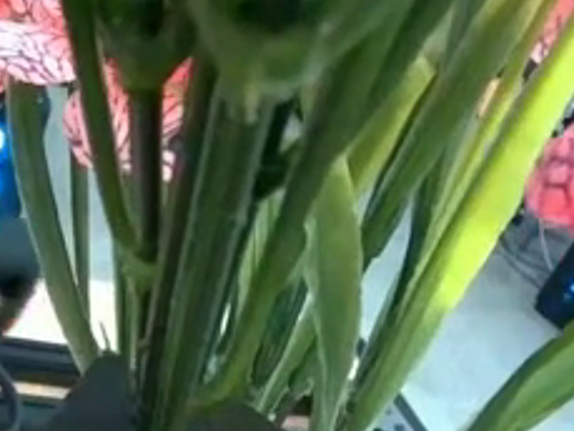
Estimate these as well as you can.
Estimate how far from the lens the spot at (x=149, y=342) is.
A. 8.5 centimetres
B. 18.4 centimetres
A
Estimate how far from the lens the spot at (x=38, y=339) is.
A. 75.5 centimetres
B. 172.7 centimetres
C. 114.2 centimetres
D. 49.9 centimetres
D
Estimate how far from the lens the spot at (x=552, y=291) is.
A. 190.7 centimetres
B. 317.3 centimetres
B
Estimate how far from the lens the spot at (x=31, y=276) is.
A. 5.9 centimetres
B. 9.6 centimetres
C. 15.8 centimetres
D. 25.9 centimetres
D
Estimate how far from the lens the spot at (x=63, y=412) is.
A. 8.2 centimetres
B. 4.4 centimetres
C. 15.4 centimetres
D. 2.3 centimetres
A
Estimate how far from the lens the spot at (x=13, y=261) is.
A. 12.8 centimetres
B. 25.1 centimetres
B
